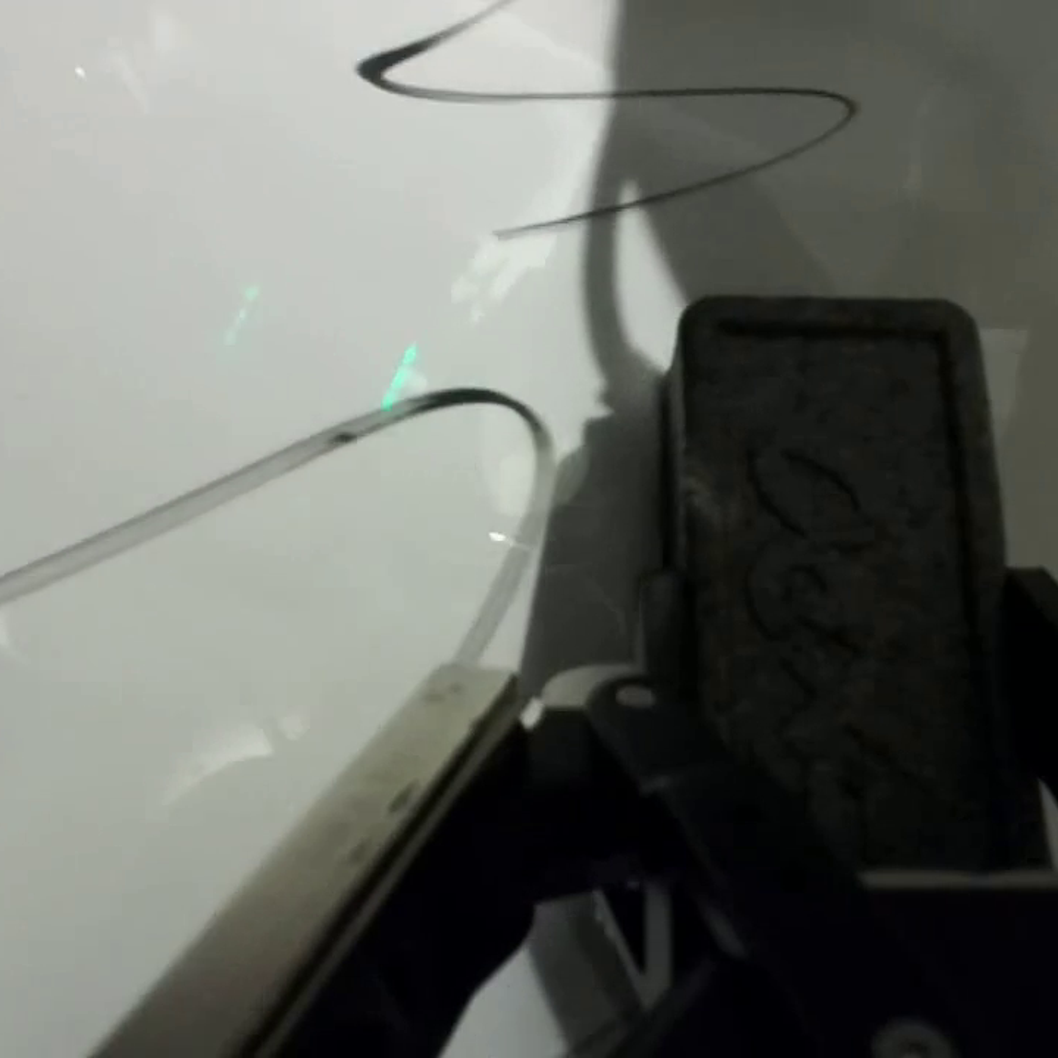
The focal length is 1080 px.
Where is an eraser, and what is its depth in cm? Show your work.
Pixel: (839, 589)
Opposite edges: (667, 609), (1005, 565)
Span in the image = sqrt((1005 - 667)^2 + (609 - 565)^2) = 341 px
Actual span: about 5.0 cm
Distance = focal length * actual span / span in the image = 1080 * 5.0 / 341 = 15.8 cm
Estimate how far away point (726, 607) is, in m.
0.151
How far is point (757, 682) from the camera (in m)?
0.147
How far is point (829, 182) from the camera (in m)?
0.235
